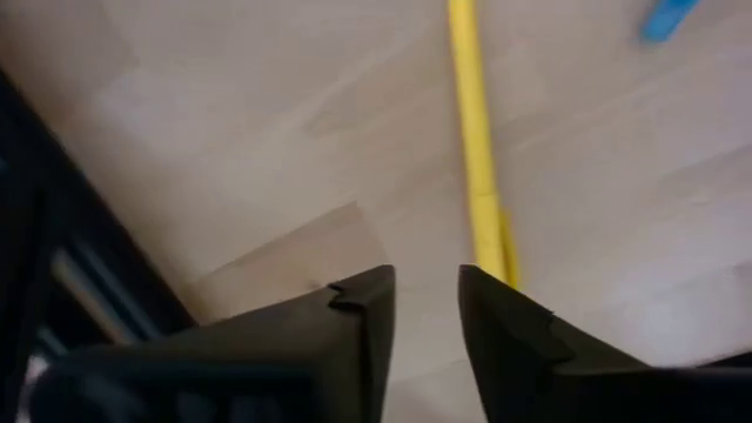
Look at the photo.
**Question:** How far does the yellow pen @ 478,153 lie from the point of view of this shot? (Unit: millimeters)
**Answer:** 145

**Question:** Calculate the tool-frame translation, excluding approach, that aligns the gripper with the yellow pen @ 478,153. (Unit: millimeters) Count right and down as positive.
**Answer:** (28, -28)

